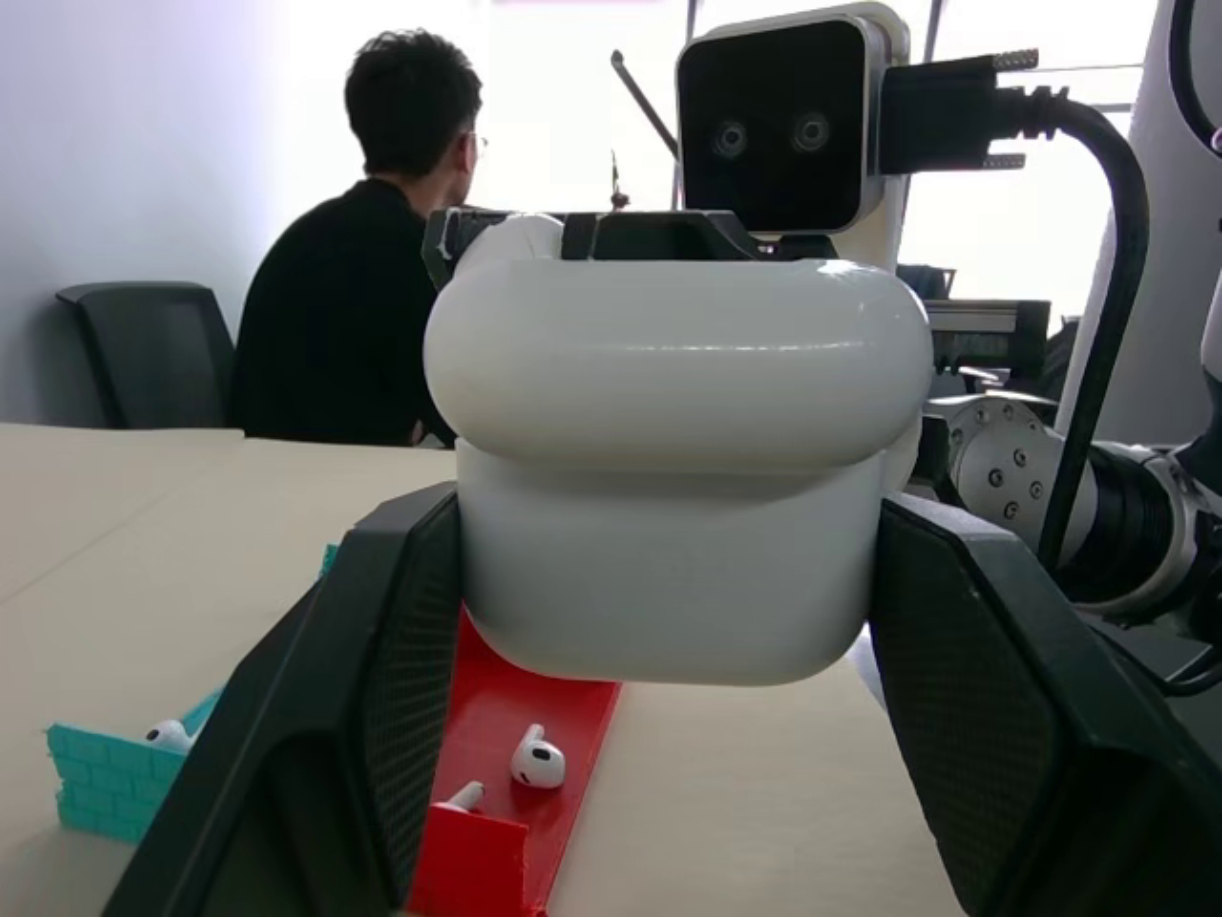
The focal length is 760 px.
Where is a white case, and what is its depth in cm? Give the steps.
Location: (678, 499)
Opposite edges: (457, 433), (882, 495)
Span in pixels = √((882 - 457)² + (495 - 433)²) = 429 px
True span ≈ 4.8 cm
Distance = focal length × true span / span in pixels = 760 × 4.8 / 429 = 8.5 cm
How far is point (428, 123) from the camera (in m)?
0.975
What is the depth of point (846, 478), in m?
0.082
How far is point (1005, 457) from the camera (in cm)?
24.8
